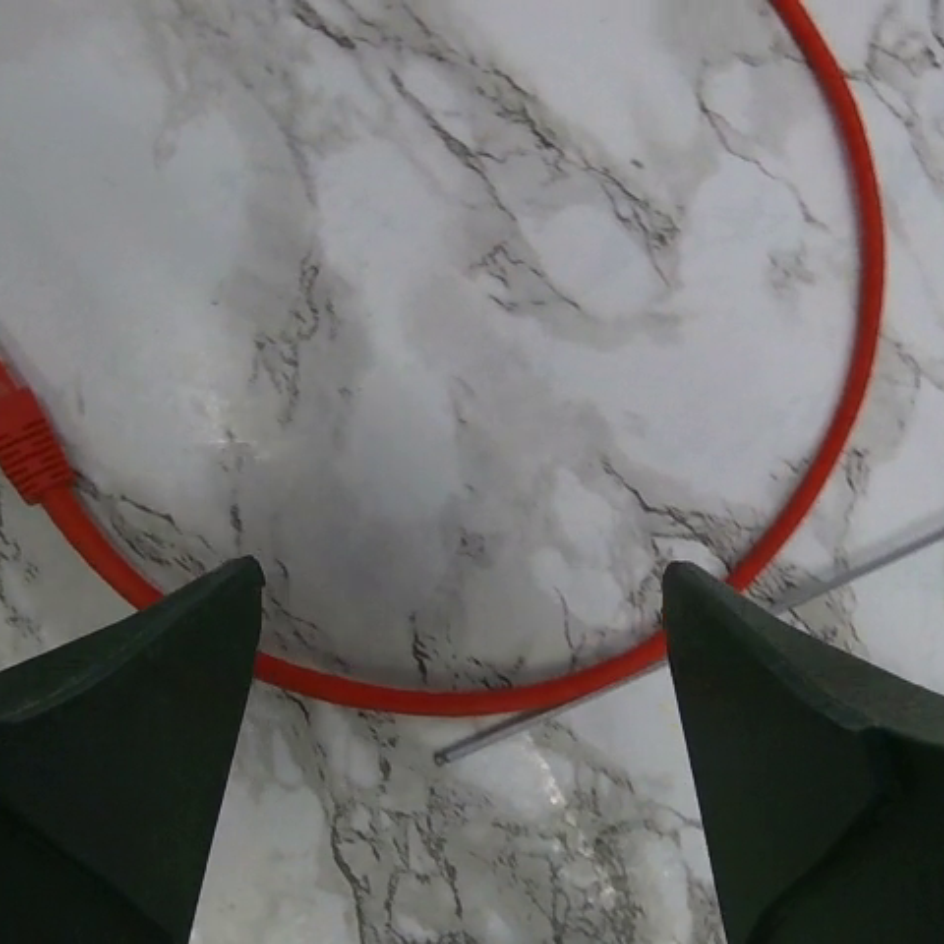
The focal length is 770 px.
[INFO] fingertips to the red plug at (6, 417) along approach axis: 0.032 m
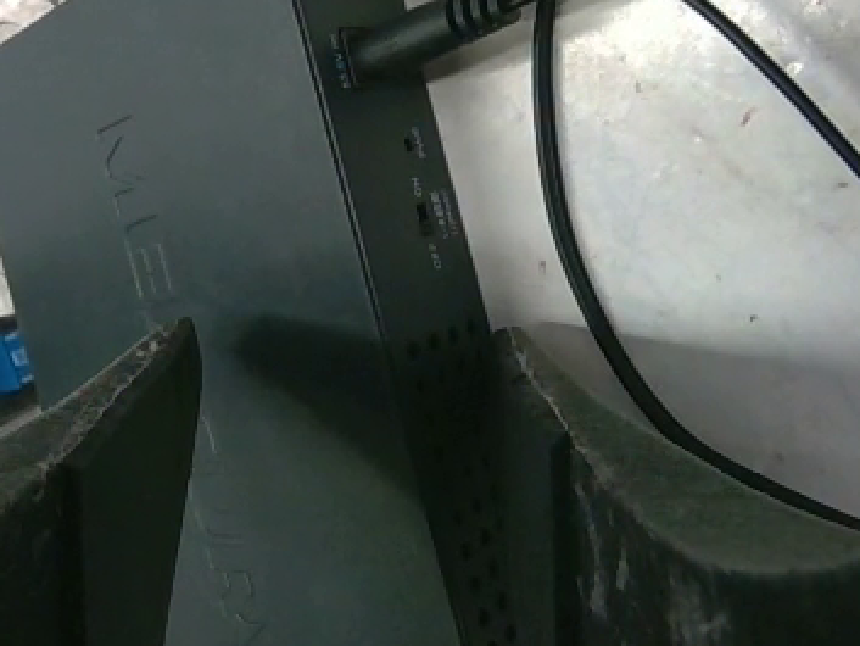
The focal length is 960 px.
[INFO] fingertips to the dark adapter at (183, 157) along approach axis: 0.027 m
